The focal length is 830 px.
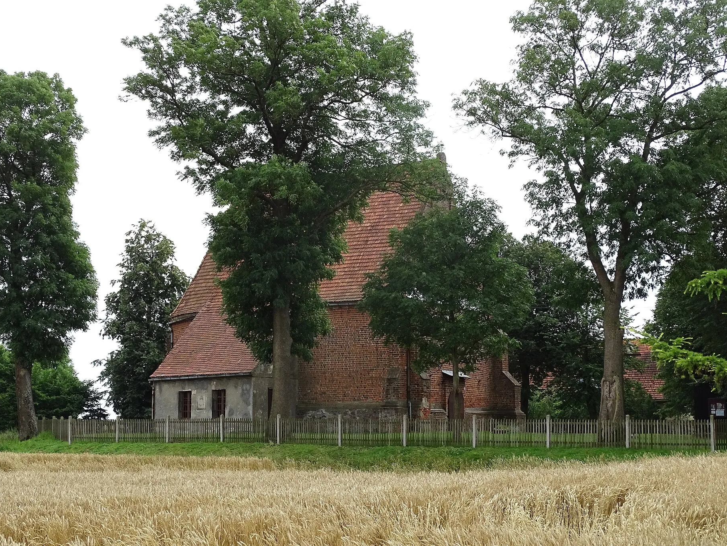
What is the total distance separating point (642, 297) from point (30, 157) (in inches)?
1186

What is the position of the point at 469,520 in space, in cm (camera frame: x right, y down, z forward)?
(120, 280, 942)

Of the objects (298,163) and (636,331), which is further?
(298,163)

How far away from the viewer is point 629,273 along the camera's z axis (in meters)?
30.6

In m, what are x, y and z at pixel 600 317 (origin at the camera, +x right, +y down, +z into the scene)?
(13.39, 2.48, 47.10)

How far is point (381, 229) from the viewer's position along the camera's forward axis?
41.1 m

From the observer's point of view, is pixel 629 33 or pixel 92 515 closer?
pixel 92 515

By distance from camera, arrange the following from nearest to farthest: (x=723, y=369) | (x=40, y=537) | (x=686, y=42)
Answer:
(x=723, y=369) → (x=40, y=537) → (x=686, y=42)

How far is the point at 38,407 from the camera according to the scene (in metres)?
52.3

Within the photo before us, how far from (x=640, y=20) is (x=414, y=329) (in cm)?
1433

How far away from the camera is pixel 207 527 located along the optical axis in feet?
31.1

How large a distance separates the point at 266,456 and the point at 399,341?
7.35 m

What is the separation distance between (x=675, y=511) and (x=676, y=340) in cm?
245

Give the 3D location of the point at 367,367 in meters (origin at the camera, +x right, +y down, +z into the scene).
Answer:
(0.17, 4.34, 38.50)

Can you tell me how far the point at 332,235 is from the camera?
35869 millimetres

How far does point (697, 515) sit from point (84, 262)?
126 feet

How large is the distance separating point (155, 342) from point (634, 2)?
34.4 metres

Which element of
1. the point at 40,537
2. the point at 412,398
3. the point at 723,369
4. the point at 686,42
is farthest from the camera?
the point at 412,398

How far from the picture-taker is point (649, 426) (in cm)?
2833

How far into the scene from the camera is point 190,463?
25.6m

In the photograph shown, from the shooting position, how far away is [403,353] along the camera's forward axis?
124 ft

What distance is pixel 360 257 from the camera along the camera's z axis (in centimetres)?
4084

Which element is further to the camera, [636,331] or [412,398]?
[412,398]
